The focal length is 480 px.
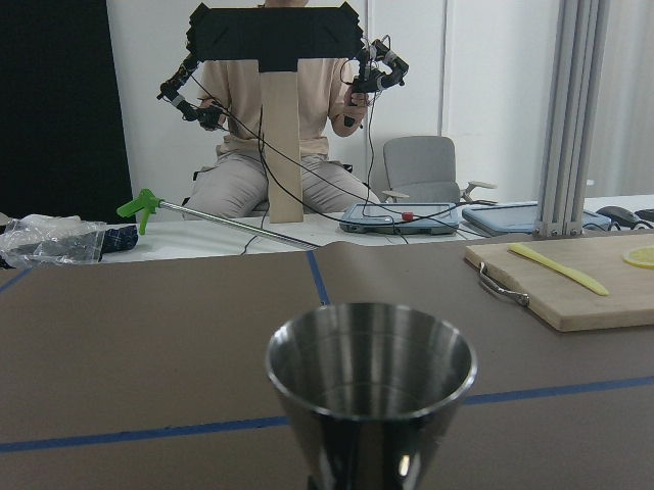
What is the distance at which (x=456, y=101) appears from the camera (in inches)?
104.60

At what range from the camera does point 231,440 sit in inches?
12.70

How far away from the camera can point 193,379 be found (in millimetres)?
396

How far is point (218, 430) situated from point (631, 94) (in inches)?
110.35

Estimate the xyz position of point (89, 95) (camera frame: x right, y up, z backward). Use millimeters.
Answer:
(-1125, 720, -2241)

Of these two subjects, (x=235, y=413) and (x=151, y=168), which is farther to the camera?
(x=151, y=168)

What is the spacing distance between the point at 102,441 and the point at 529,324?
388 millimetres

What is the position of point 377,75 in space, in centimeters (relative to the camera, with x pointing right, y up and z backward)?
(13.9, 47.9, -131.7)

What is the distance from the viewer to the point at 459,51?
257.4cm

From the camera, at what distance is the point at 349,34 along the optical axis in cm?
120.9

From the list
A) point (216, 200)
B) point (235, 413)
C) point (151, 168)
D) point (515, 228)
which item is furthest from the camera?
point (151, 168)

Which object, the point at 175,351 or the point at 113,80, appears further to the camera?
the point at 113,80

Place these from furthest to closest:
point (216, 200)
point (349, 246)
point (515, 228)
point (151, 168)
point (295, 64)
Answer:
point (151, 168) → point (216, 200) → point (295, 64) → point (515, 228) → point (349, 246)

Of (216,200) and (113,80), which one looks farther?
(113,80)

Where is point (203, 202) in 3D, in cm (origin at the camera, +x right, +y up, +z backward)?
(-37.9, 13.8, -145.9)

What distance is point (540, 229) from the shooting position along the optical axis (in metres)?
0.74

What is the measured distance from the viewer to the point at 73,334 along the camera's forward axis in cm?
48.1

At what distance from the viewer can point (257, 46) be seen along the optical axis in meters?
1.19

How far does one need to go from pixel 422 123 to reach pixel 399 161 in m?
0.32

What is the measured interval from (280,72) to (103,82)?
56.16 inches

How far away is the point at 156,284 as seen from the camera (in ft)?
2.00

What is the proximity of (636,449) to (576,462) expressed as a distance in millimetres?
44

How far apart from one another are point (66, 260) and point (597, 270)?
900 mm
